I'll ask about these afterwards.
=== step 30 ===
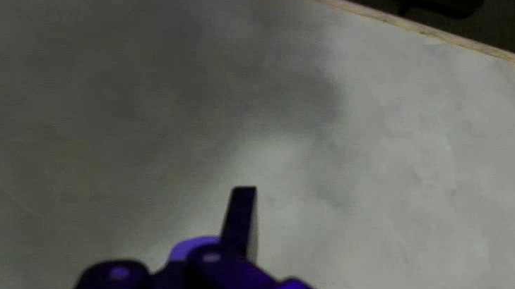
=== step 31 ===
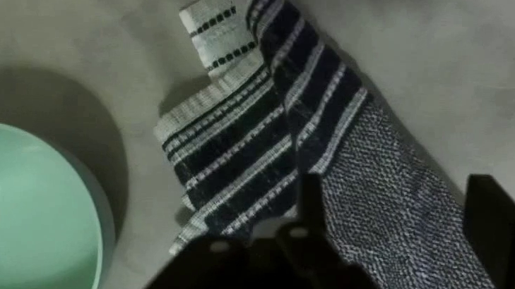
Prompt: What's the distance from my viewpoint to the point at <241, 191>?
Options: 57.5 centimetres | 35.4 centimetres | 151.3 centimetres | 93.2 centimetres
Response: 35.4 centimetres

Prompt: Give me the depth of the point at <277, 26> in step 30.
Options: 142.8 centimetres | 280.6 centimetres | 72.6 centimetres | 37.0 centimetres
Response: 37.0 centimetres

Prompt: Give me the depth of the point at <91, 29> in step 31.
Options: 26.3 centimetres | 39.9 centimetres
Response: 39.9 centimetres

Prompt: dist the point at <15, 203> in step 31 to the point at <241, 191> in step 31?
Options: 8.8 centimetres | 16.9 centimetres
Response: 16.9 centimetres

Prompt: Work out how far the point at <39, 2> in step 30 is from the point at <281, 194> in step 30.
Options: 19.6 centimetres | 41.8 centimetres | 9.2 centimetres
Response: 19.6 centimetres

